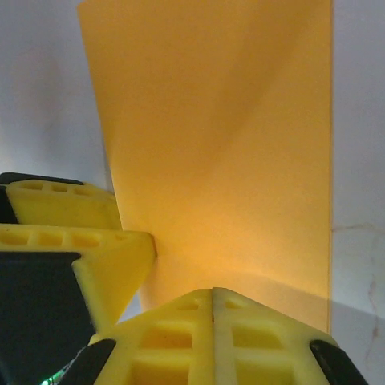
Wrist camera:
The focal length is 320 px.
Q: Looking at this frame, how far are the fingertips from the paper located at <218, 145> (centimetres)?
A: 5.4
